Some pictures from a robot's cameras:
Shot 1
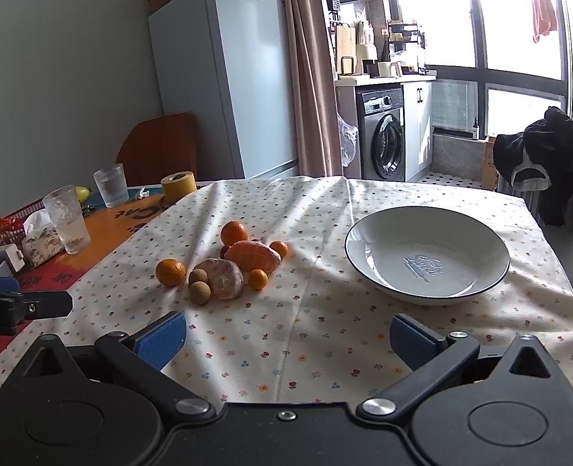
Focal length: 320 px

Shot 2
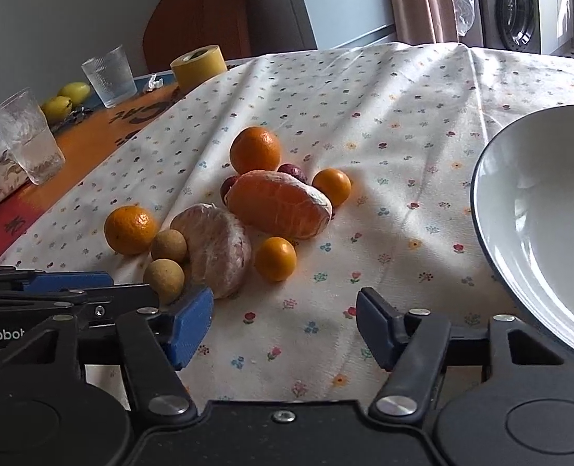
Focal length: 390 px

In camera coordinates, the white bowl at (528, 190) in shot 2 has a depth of 19.7 cm.
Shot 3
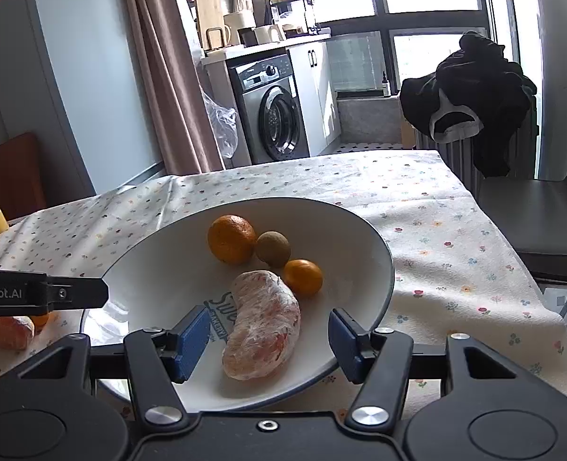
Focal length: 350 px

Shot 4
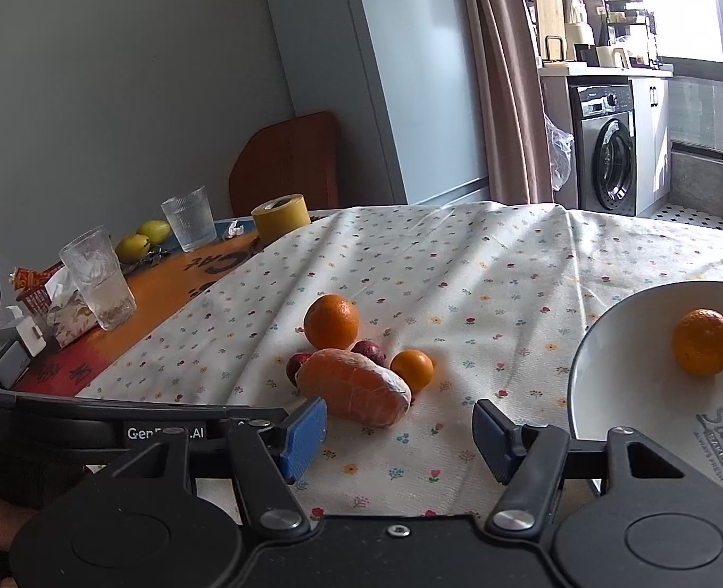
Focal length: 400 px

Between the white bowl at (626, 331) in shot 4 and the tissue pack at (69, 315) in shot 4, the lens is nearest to the white bowl.
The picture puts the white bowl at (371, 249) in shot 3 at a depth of 22.1 cm.
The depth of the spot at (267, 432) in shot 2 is 5.4 cm.
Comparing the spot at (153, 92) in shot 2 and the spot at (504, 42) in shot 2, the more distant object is the spot at (504, 42) in shot 2.
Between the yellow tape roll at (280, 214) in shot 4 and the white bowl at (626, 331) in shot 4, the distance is 45.5 cm.
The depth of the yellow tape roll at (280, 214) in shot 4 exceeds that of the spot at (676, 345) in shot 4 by 36.7 cm.
